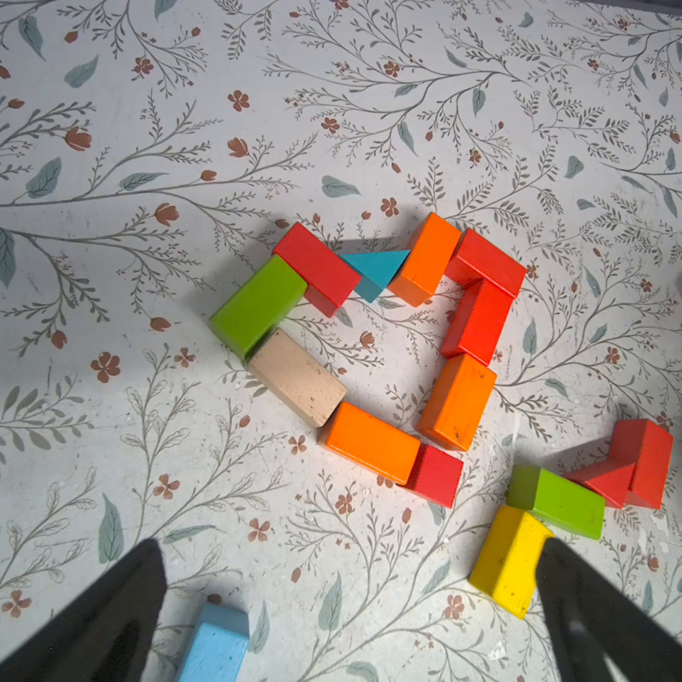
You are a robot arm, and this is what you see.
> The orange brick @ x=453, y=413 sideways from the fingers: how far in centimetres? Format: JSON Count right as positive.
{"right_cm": 7.2}
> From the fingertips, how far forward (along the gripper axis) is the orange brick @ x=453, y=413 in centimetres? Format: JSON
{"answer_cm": 15.3}
